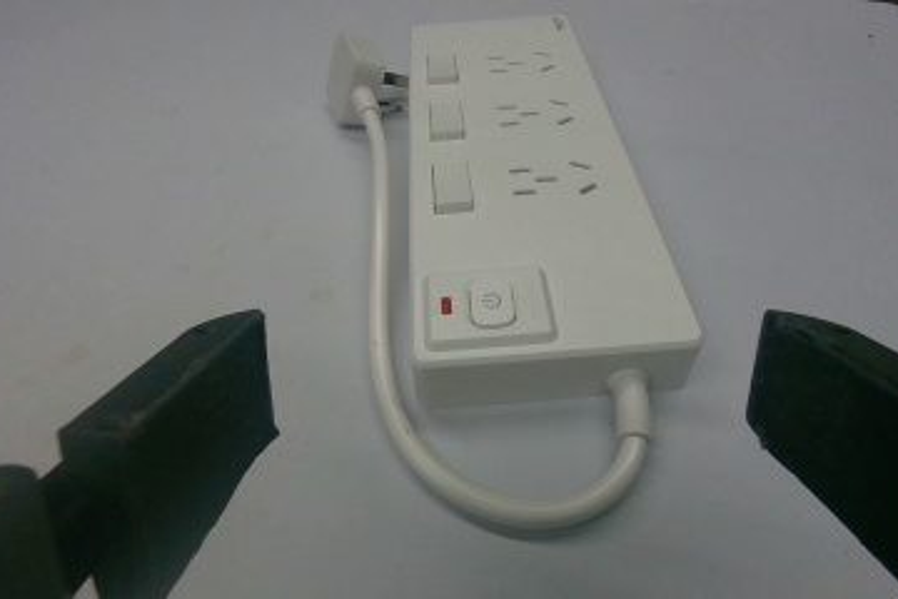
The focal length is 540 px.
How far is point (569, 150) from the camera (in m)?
0.209
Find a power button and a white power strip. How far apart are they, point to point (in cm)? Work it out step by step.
Power button: at (492, 313), depth ~ 15.9 cm
White power strip: at (552, 305), depth ~ 16.2 cm
Offset across the image ~ 1.8 cm
Depth offset = 16.2 - 15.9 = 0.3 cm
Straight-line distance = sqrt(offset across the image**2 + depth offset**2) = sqrt(1.8**2 + 0.3**2) = 1.8 cm
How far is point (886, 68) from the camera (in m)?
0.282
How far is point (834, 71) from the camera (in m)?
0.282
